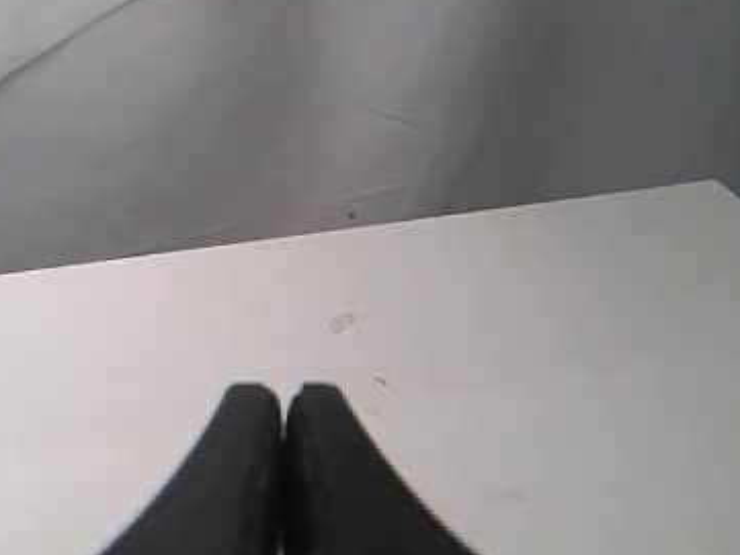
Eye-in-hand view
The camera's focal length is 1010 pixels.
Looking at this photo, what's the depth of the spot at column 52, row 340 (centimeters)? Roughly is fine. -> 60 cm
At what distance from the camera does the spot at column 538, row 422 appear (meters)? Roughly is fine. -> 0.50 m
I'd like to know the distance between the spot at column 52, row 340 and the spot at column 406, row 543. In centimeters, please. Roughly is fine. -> 55 cm
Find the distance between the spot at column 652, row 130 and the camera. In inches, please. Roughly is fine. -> 40 in
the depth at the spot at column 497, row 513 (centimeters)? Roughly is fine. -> 44 cm
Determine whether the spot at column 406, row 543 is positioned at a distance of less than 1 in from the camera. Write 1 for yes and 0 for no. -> 0
